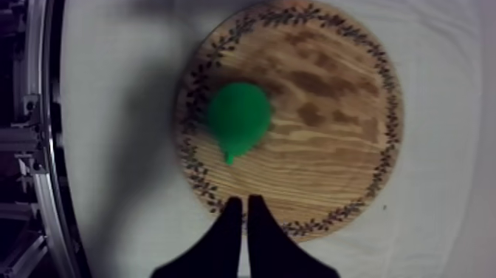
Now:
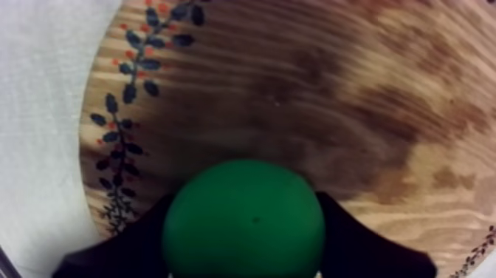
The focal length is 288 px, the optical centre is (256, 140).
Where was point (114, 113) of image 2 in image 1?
[200, 73]
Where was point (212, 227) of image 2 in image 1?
[246, 98]
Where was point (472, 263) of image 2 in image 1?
[378, 178]
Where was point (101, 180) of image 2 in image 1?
[185, 103]
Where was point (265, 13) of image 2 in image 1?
[258, 42]
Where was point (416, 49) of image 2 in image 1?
[312, 57]
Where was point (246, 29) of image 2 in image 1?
[251, 47]
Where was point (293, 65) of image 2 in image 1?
[267, 61]
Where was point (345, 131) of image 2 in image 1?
[287, 88]
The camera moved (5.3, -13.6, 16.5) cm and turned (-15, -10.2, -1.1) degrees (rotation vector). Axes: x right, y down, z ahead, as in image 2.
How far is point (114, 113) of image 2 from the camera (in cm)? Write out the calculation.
Match in image 1: (200, 73)
Lens distortion: too large to triangulate
Depth by eye ≈ 10.9 cm
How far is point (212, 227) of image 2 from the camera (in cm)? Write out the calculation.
Match in image 1: (246, 98)
Lens distortion: small
With the camera's turn undone = (246, 98) rotated by (15, 10.2, 1.1) degrees = (301, 15)
Parallax in y = 15 - 227 = -212 px
Pixels from centre = 15 - 140 = -125 px
Depth = (focal length × move down - pixels from centre × move ahead) / parallax = (288 × (-13.6) - (-125) × 16.5) / (-212) = (-3916.8 - (-2062.5)) / (-212) = -1854.3 / (-212) = 8.7 cm
